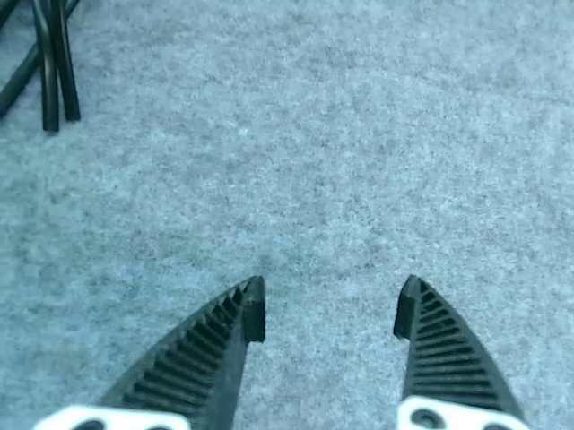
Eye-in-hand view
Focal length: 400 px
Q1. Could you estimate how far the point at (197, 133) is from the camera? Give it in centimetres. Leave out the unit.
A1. 16.2

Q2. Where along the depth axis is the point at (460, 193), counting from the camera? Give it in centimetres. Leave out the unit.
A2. 18.0

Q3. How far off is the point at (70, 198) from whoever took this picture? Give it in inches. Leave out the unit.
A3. 5.7

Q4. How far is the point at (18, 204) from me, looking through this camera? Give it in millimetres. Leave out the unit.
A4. 142

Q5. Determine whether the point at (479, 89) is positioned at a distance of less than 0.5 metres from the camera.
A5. Yes

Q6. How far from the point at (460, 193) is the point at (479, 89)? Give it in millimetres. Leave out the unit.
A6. 57

